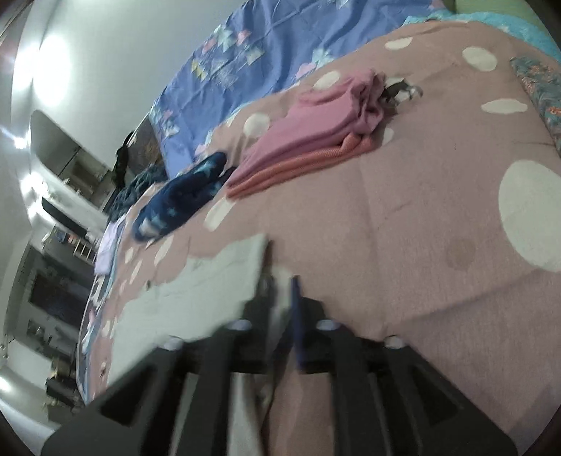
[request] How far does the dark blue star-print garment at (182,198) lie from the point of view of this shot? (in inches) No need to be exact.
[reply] 16
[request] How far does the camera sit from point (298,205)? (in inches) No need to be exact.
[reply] 7
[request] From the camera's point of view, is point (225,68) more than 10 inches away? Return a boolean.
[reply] true
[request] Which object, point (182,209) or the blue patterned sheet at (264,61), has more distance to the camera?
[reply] blue patterned sheet at (264,61)
